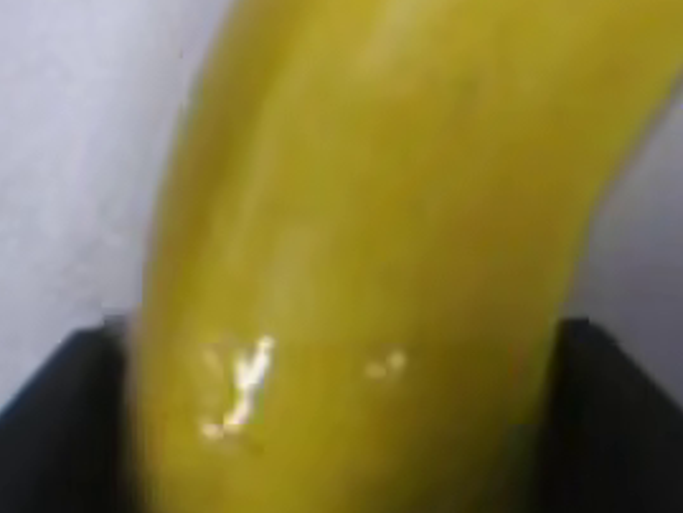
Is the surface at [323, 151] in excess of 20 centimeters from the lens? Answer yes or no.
No.
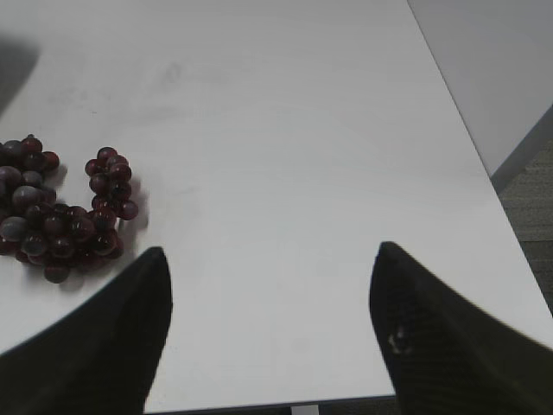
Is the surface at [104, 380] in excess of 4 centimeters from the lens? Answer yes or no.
Yes.
